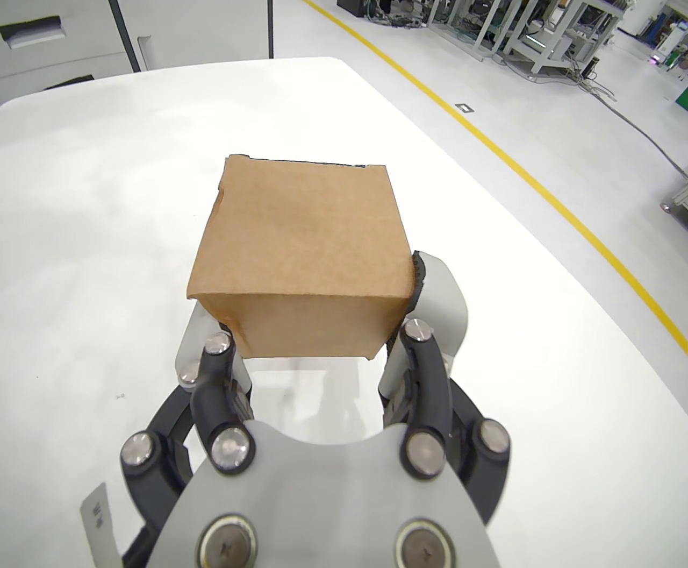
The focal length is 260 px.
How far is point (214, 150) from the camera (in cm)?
32.9
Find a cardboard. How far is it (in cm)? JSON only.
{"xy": [304, 265], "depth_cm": 9.5}
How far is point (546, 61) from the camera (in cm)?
247.3
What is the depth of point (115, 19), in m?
0.492
